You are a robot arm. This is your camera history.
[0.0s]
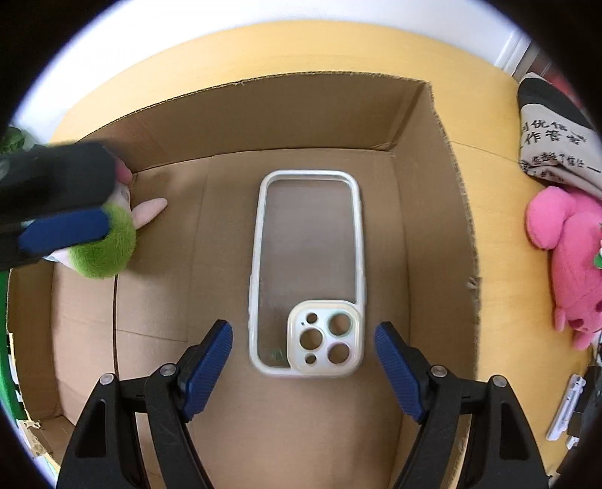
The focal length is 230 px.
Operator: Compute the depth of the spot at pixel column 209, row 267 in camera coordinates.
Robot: Approximately 17.9 cm.
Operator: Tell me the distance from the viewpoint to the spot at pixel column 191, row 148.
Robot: Approximately 19.9 cm.
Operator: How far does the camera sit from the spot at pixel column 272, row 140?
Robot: Approximately 19.8 cm.
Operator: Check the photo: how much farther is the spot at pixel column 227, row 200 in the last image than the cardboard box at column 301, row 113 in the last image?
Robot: Approximately 2.8 cm.
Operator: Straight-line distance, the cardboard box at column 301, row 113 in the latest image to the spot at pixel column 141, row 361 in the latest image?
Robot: Approximately 28.0 cm.
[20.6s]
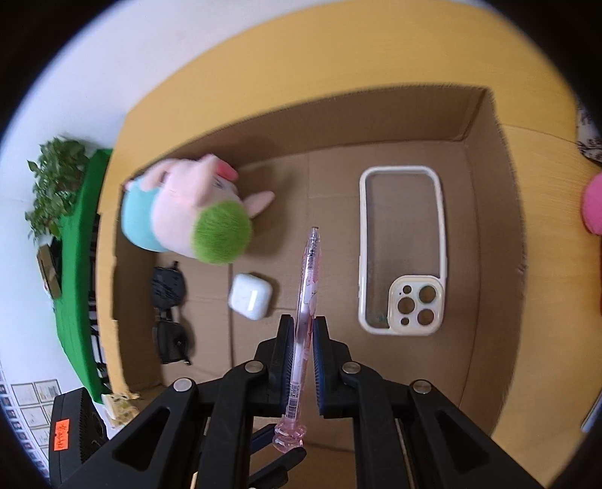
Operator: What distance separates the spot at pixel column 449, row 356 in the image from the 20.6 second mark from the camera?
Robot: Approximately 18.4 cm.
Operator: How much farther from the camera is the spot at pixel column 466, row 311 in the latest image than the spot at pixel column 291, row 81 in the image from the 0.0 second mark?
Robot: 4.6 cm.
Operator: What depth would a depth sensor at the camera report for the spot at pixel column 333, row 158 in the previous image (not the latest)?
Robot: Approximately 19.9 cm.
